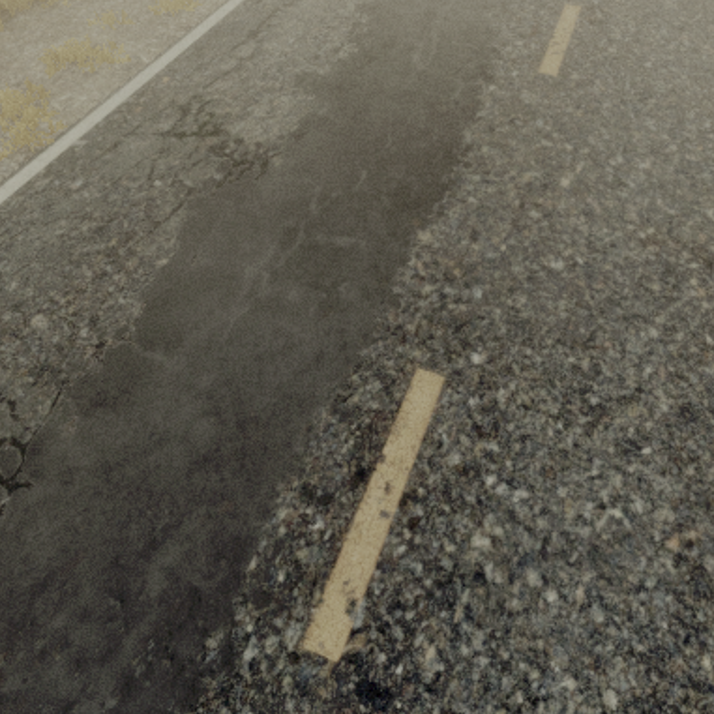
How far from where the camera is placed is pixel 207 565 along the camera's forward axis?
10.0 ft

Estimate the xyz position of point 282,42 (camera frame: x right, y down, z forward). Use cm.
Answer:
(-76, -322, 577)

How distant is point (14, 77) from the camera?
5893 mm

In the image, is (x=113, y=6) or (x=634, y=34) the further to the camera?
(x=113, y=6)

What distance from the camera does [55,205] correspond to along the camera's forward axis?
4573mm

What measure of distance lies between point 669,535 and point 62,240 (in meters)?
4.22

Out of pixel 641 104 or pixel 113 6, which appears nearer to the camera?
pixel 641 104

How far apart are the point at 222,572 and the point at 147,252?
2.25 metres

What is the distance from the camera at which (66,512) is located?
3.23 meters

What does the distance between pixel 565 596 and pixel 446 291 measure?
184 centimetres

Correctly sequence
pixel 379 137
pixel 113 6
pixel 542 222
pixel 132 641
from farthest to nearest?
pixel 113 6, pixel 379 137, pixel 542 222, pixel 132 641

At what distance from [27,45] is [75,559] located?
5.74m

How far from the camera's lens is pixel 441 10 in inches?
235

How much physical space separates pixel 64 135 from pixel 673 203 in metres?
5.04

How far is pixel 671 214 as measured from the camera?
4200mm

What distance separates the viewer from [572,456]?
3.25 m

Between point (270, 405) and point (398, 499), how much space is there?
34.8 inches

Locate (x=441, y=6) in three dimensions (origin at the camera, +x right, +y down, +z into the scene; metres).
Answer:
(0.93, -3.84, 6.01)

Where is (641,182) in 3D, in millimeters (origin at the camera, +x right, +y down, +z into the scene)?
(2230, -1363, 4390)

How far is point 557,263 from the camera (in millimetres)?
3973

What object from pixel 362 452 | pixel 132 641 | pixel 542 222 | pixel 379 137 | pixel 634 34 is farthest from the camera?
pixel 634 34

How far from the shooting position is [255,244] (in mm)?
4176
